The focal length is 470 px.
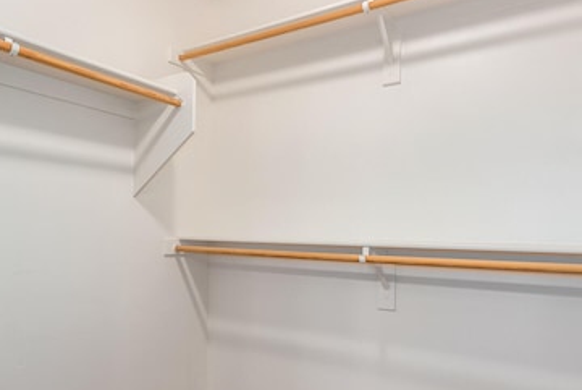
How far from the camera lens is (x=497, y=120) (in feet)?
6.51

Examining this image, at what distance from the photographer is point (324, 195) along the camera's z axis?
7.59 ft

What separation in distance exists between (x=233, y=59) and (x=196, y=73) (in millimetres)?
216

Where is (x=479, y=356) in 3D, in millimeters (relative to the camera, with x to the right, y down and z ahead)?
(722, 640, 1948)

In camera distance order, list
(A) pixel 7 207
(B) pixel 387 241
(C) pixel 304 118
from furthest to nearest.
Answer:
(C) pixel 304 118, (B) pixel 387 241, (A) pixel 7 207

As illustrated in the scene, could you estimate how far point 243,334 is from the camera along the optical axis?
8.20 ft

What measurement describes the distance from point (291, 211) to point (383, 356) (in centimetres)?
79

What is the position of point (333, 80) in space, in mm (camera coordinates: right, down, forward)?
(183, -531, 2336)

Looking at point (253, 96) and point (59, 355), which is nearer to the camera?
point (59, 355)

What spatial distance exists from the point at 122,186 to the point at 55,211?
0.36 metres

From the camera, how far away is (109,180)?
2054 mm

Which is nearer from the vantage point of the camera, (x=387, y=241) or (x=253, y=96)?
(x=387, y=241)

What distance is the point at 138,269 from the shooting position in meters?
2.18

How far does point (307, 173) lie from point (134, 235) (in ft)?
2.91

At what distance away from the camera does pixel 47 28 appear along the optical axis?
1.84 metres

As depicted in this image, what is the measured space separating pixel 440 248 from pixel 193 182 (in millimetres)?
1328

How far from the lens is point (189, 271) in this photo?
2494mm

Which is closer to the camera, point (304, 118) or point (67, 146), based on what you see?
point (67, 146)

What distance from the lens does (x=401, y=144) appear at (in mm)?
2158

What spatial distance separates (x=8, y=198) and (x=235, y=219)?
117 cm

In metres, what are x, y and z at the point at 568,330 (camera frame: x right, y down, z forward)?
(0.97, 0.49, 1.82)

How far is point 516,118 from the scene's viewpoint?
1.95 metres

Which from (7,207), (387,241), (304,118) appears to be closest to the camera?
(7,207)
